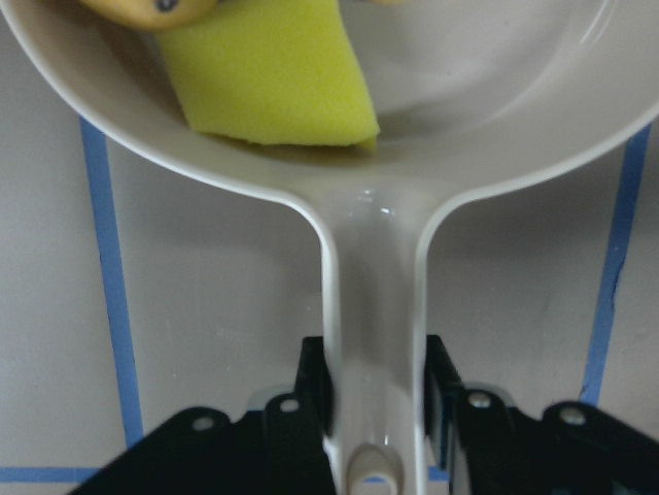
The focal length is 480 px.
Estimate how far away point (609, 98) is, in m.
0.162
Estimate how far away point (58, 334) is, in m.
0.234
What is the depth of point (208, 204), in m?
0.217
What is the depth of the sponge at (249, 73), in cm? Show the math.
Real span ≈ 7.5 cm
Edge pixels: (166, 73), (361, 73)
Apparent span = 361 − 166 = 195 px
Distance = focal length × real span / apparent span = 480 × 7.5 / 195 = 18.5 cm
